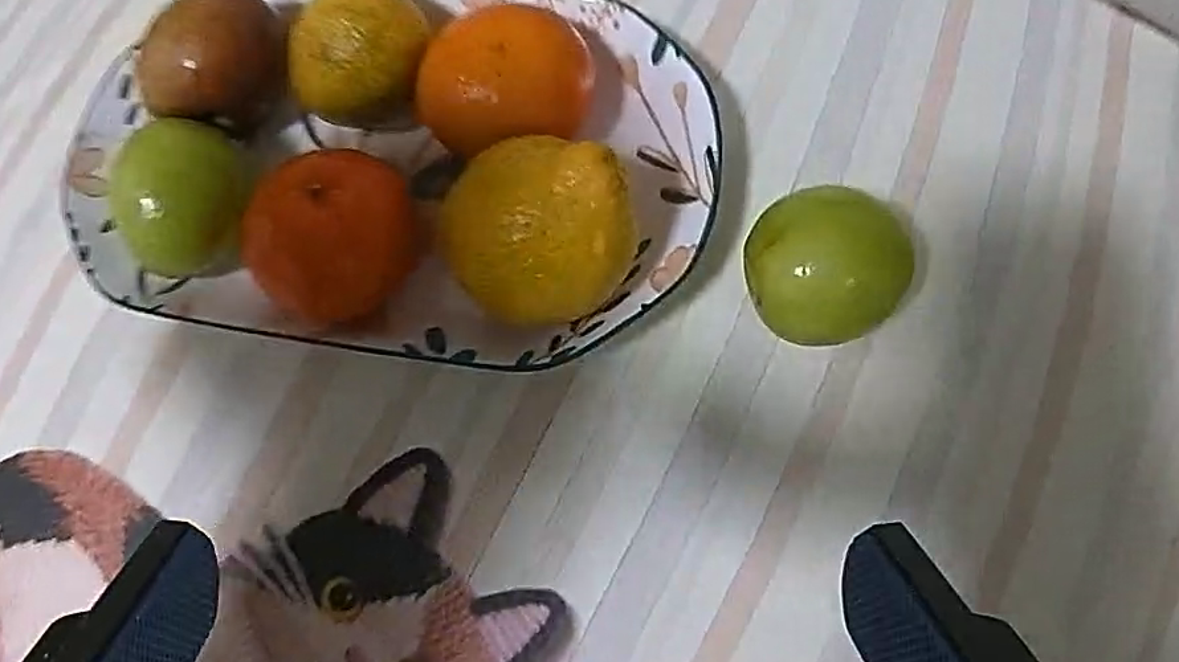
**Looking at a transparency of this image from its reverse side, is the green apple near <831, 256> to the left or right?**
Left.

**If this photo were flipped left to right, would the green apple near <831, 256> appear to the left or right of the yellow fruit near <535, 232>?**
Left.

